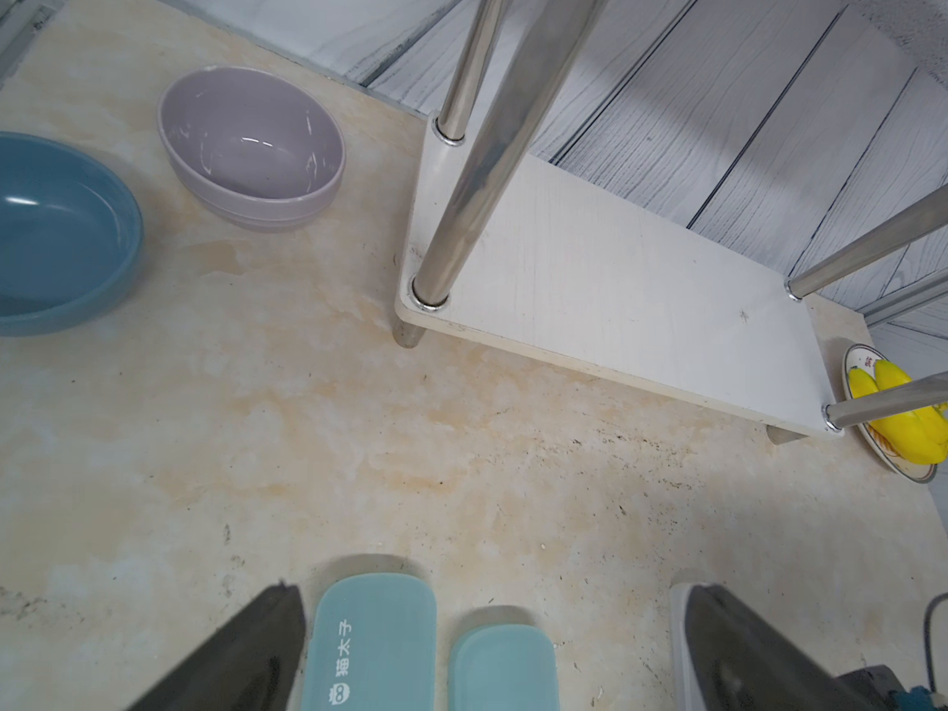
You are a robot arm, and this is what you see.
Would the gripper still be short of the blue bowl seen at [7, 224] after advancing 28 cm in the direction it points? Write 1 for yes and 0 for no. 0
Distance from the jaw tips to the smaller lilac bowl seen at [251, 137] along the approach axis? Roughly 28.5 cm
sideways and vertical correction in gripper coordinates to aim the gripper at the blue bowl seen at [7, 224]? 27.8 cm left and 4.6 cm up
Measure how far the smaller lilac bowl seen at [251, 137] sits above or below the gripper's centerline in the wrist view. 8.8 cm up
